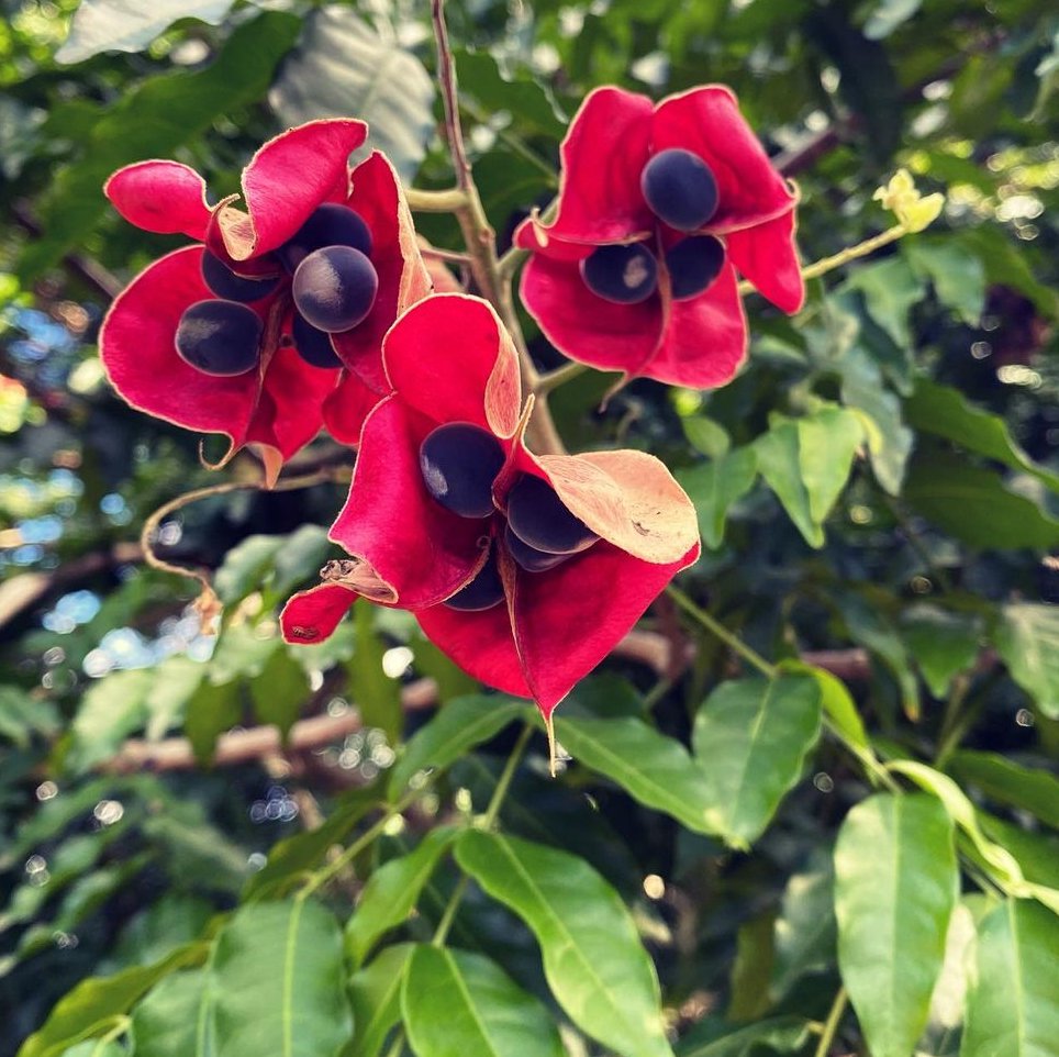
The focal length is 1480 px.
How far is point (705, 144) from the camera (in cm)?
20.0
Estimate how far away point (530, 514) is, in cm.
15.4
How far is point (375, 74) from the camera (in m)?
0.215
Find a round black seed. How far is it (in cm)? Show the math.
Pixel: (461, 467)
Opposite edges: (449, 422), (475, 516)
Size in the image = sqrt((475 - 449)**2 + (516 - 422)**2) = 98 px
Actual size ~ 1.0 cm
Depth = focal length * actual size / size in the image = 1480 * 1.0 / 98 = 15.1 cm
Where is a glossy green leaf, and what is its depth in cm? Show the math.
Pixel: (156, 128)
Opposite edges: (18, 266), (290, 13)
Size in the image = sqrt((290 - 18)**2 + (266 - 13)**2) = 371 px
Actual size ~ 5.8 cm
Depth = focal length * actual size / size in the image = 1480 * 5.8 / 371 = 23.1 cm
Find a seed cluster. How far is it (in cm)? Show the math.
Pixel: (312, 288)
Opposite edges: (178, 352), (371, 246)
Size in the image = sqrt((371 - 178)**2 + (352 - 246)**2) = 220 px
Actual size ~ 2.6 cm
Depth = focal length * actual size / size in the image = 1480 * 2.6 / 220 = 17.5 cm
